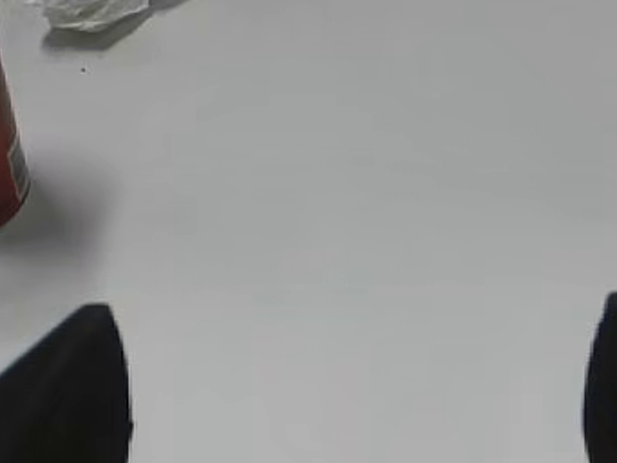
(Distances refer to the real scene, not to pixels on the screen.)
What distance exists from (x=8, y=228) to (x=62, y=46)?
11.0 cm

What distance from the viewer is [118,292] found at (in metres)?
0.376

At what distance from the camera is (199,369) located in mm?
359

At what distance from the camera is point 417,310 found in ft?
1.247

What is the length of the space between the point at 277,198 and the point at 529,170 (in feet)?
0.407

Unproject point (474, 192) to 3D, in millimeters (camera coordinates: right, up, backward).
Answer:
(79, 18, -417)

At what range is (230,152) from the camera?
1.378ft

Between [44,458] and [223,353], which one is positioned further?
[223,353]

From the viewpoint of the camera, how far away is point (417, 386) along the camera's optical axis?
0.360m

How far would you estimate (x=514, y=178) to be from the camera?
0.423m

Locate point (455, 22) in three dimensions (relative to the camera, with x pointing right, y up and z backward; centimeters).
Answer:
(8.1, 11.6, -48.1)

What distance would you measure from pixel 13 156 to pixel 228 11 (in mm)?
155

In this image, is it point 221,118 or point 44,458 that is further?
point 221,118

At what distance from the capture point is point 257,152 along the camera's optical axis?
42.1cm

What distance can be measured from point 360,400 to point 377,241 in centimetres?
7.6

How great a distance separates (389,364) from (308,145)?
4.66 inches

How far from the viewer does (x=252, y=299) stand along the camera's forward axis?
0.378 meters

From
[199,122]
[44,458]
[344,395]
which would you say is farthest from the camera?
[199,122]

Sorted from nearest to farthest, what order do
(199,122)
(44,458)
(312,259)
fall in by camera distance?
(44,458) → (312,259) → (199,122)

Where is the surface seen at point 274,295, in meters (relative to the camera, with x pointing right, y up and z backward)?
(-0.014, -0.027, -0.379)

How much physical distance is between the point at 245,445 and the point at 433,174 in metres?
0.157

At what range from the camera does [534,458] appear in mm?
347

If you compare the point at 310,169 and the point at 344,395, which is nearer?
the point at 344,395
